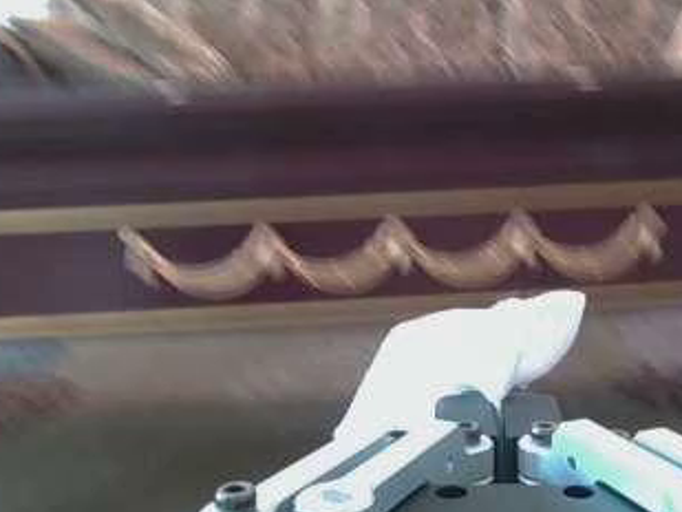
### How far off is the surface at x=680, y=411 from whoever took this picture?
1257 millimetres

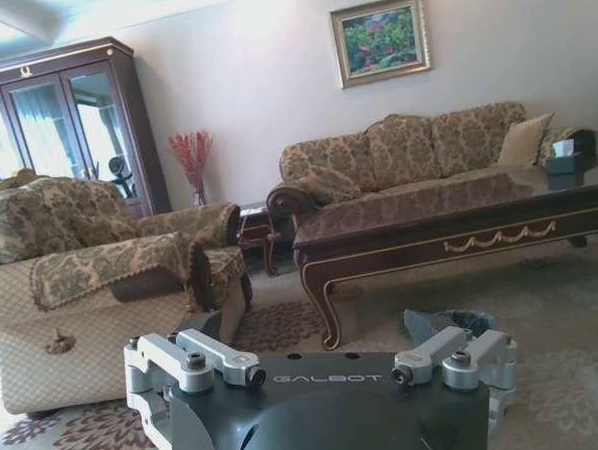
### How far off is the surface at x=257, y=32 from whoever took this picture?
3470 millimetres

